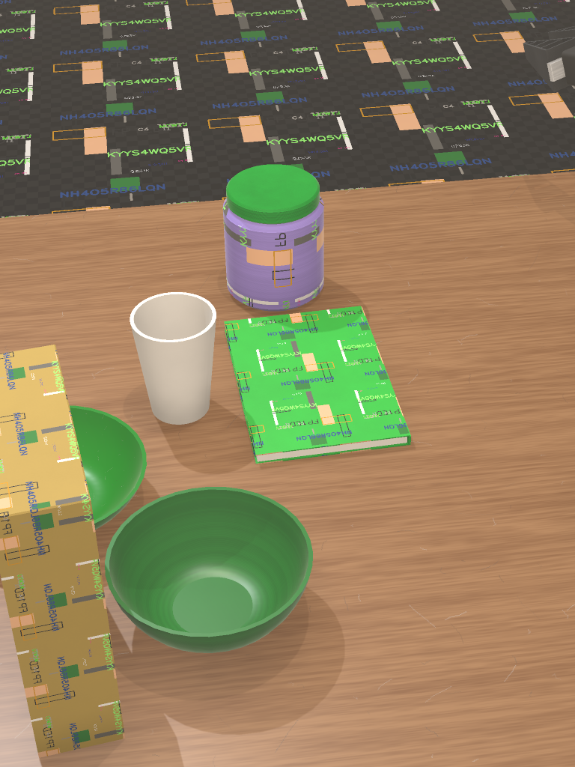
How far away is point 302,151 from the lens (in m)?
2.77

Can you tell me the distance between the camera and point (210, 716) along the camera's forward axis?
0.87m

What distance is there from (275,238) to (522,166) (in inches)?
64.63

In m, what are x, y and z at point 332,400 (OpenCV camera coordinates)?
(0.037, 0.014, 1.108)

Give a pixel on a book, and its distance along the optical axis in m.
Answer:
(314, 385), 1.124 m

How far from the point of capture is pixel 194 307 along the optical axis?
109.2 centimetres

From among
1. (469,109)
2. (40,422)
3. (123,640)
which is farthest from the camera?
(469,109)

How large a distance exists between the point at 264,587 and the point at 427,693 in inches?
5.48

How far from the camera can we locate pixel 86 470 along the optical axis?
3.462 ft

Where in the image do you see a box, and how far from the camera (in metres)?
(52, 561), 0.752 metres

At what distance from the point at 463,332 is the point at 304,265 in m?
0.15

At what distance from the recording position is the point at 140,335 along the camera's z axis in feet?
3.44

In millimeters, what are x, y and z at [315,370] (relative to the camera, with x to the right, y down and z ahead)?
(24, -11, 1140)

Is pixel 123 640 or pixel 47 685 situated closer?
pixel 47 685

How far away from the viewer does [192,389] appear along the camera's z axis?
1079 mm

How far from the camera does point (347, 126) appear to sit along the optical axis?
112.37 inches

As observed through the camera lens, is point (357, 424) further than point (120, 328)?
No

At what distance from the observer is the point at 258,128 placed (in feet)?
9.37

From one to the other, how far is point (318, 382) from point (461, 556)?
21.7cm
